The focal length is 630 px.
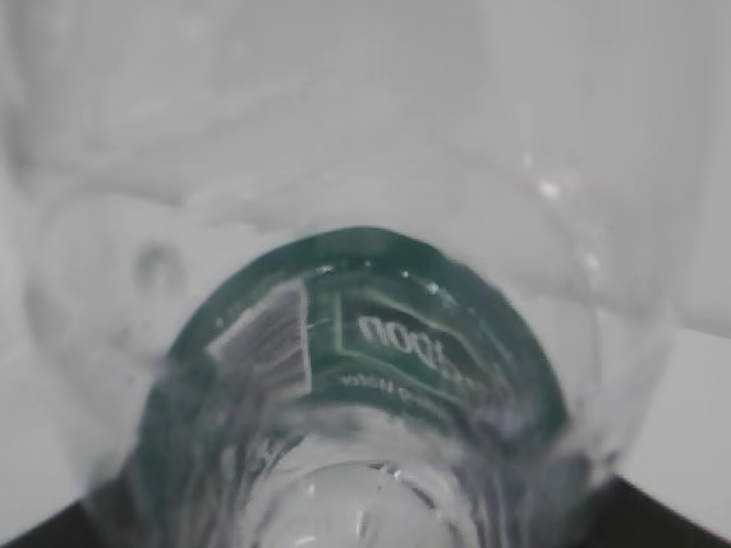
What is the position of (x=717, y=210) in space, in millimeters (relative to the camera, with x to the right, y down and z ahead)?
(225, -41, 406)

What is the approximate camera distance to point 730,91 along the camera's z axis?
0.367m

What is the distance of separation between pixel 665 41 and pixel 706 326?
0.203m

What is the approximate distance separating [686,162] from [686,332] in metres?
0.119

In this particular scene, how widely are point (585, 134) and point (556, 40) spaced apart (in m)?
0.065

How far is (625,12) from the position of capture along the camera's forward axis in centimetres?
36.7

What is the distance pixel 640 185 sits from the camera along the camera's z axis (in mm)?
419

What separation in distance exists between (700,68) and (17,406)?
0.437 m

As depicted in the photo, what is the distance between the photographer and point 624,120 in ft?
1.315

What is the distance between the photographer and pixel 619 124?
15.88 inches

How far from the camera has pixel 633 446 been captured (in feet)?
1.139

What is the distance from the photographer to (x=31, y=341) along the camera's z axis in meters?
0.403

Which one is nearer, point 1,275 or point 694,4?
point 694,4

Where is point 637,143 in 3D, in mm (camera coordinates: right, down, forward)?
(174, -84, 405)

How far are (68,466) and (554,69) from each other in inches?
14.24

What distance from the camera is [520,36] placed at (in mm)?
394

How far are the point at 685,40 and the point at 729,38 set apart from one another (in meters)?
0.022

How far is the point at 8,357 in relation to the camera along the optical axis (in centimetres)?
39.1

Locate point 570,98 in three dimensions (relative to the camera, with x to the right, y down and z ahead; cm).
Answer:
(13.2, -11.3, 40.5)
